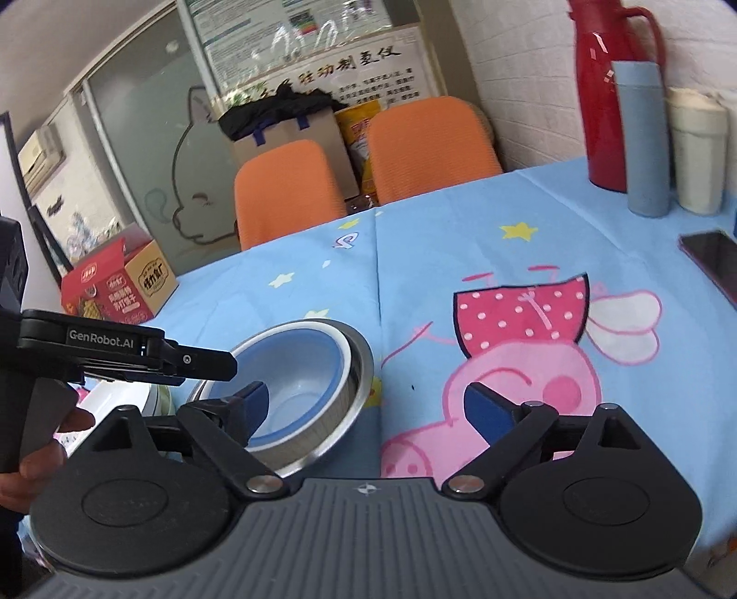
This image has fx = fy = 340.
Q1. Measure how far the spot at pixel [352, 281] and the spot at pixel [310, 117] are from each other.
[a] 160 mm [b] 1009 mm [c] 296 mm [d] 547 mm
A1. [b]

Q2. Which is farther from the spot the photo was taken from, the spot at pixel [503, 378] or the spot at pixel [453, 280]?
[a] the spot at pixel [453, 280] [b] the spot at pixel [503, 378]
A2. [a]

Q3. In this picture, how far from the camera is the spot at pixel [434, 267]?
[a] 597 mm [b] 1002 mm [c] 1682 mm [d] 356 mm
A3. [d]

